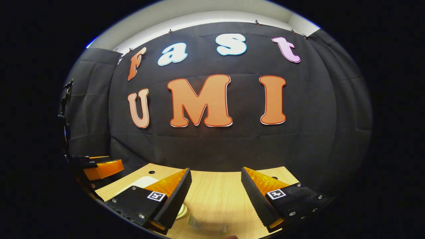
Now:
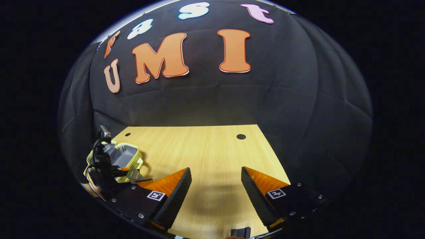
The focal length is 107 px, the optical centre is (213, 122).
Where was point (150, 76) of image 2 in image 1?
[189, 122]
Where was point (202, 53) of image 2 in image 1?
[245, 104]
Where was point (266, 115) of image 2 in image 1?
[293, 158]
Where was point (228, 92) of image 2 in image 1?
[265, 141]
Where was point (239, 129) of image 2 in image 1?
[270, 172]
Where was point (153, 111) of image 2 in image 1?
[185, 155]
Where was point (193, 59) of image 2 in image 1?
[236, 109]
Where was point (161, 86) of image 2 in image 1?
[200, 134]
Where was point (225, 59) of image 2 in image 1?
[266, 111]
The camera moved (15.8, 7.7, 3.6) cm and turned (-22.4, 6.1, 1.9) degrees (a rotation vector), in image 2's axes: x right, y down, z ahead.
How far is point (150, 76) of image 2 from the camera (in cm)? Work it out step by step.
Same point in image 1: (189, 122)
Lens distortion: too large to triangulate
Depth ≈ 47.9 cm
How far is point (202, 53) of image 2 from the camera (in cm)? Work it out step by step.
Same point in image 1: (245, 104)
Lens distortion: too large to triangulate
Depth ≈ 41.6 cm
